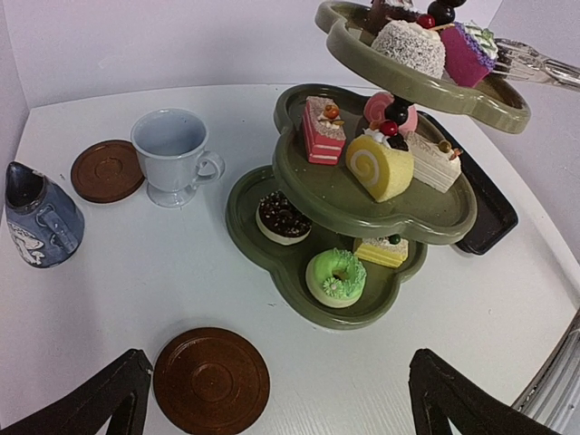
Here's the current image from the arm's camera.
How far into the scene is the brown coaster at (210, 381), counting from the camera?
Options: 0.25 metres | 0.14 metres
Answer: 0.25 metres
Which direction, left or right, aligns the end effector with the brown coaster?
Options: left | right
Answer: left
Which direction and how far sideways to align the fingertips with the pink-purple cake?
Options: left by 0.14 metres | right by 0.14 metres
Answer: right by 0.14 metres
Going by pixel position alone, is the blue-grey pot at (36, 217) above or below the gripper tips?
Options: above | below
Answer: above
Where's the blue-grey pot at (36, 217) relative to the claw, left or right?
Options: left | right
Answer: left
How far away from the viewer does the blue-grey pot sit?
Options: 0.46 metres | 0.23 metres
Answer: 0.23 metres
